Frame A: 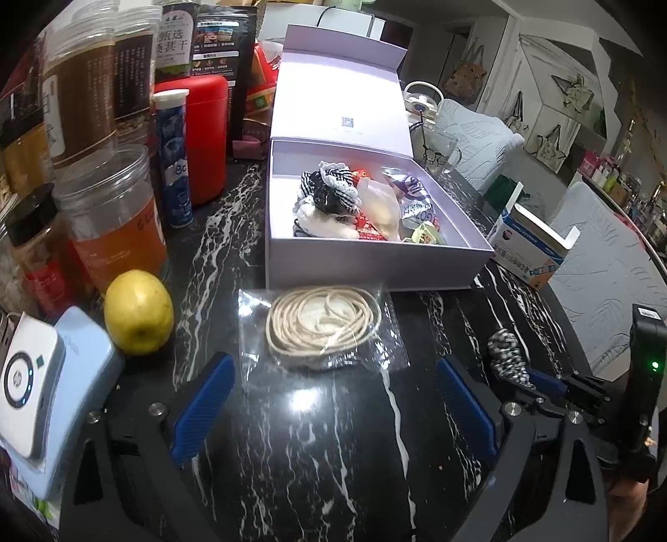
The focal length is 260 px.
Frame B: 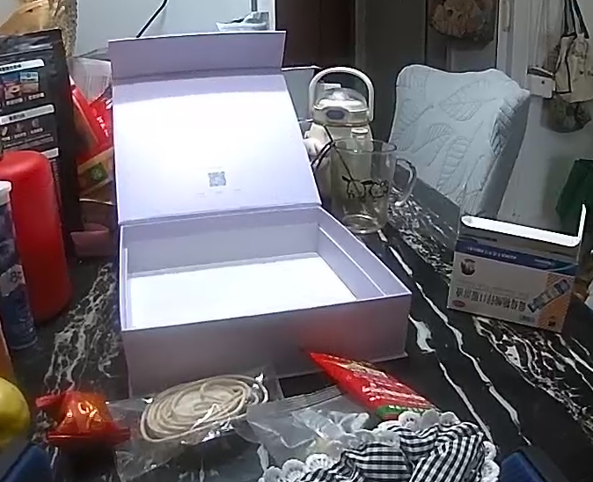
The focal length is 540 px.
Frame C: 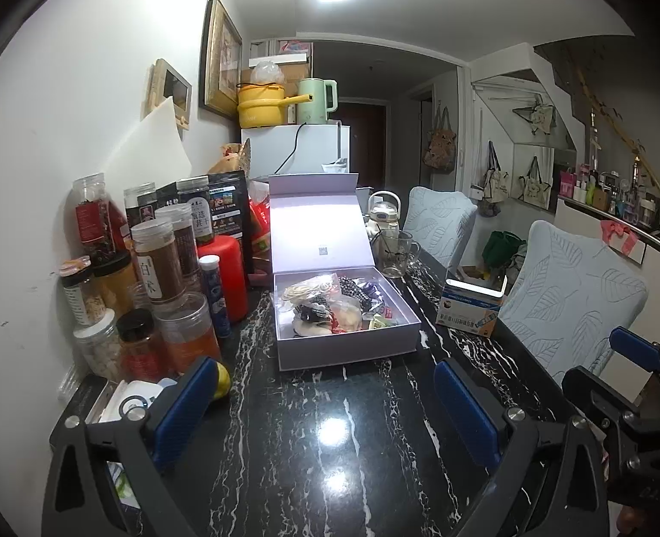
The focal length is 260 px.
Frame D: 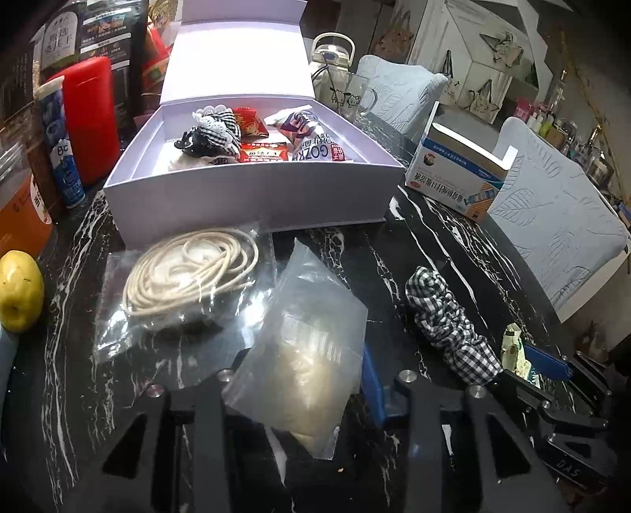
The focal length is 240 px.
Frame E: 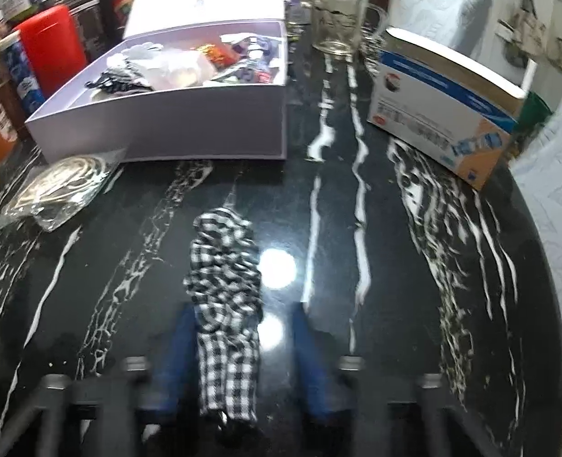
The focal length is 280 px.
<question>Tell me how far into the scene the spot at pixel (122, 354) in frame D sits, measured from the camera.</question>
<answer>0.098 m</answer>
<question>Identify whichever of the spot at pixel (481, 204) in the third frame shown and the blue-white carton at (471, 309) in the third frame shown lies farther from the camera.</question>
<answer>The spot at pixel (481, 204) in the third frame shown</answer>
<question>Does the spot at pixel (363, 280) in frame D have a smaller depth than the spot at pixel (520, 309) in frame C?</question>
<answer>Yep</answer>
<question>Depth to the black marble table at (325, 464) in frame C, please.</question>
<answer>0.231 m</answer>
